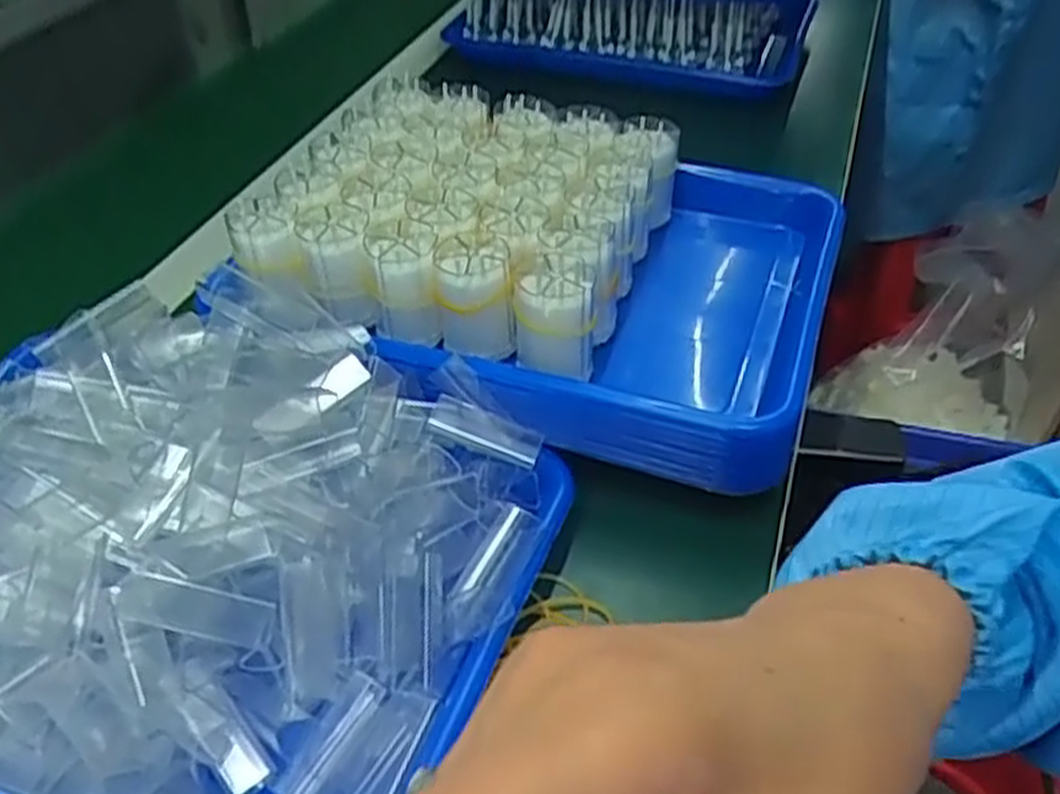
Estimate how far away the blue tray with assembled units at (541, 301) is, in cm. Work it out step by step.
Opposite edges: (235, 202), (811, 372)
Real span ≈ 34.8 cm
Span in pixels = √((811 − 235)² + (372 − 202)²) = 601 px
Focal length ≈ 920 px
Depth = focal length × real span / span in pixels = 920 × 34.8 / 601 = 53.3 cm
